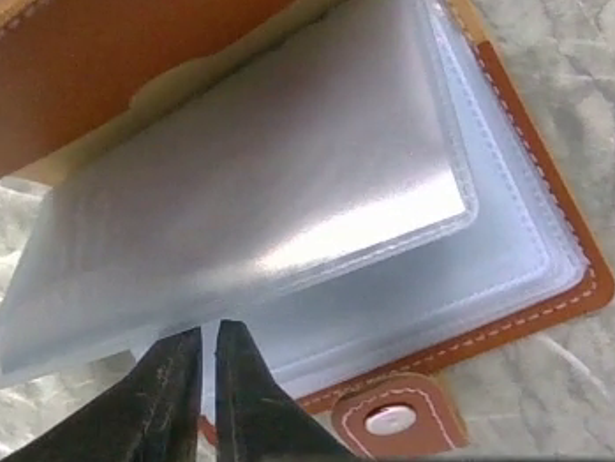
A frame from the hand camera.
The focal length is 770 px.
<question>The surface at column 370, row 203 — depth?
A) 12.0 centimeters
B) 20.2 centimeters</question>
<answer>A</answer>
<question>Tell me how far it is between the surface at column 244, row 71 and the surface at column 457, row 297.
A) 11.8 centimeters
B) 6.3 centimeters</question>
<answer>B</answer>
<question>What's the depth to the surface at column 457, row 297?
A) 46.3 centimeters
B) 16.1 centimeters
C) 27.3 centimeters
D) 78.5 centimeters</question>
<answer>B</answer>
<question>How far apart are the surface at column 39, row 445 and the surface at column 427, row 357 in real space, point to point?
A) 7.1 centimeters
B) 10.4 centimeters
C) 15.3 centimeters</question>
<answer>B</answer>
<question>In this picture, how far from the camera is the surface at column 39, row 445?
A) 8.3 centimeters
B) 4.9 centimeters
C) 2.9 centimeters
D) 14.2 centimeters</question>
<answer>A</answer>
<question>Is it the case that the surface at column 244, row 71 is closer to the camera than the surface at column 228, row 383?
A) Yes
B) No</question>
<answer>B</answer>
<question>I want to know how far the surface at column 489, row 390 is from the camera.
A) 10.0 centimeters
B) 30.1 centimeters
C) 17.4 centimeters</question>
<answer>C</answer>
